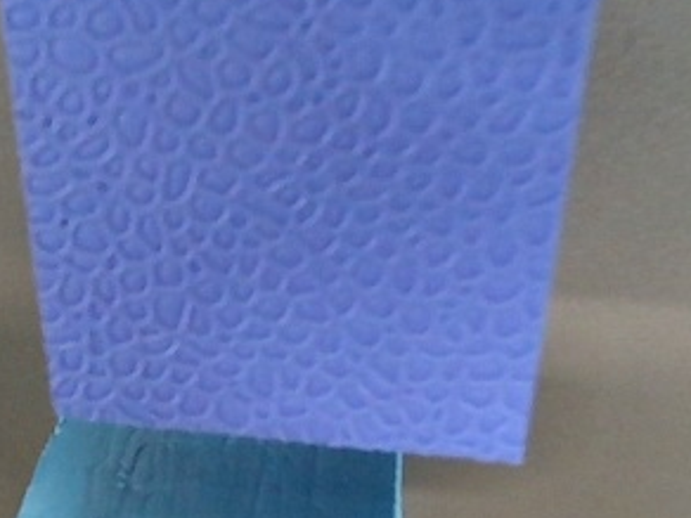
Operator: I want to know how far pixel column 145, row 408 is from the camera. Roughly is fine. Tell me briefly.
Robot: Depth: 0.12 m.
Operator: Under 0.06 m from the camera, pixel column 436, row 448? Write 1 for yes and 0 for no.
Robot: 0
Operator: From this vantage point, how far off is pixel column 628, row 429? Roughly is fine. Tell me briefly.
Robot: 0.19 m or so.
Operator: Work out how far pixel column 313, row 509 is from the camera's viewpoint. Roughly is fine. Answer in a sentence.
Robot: That's 0.14 m.
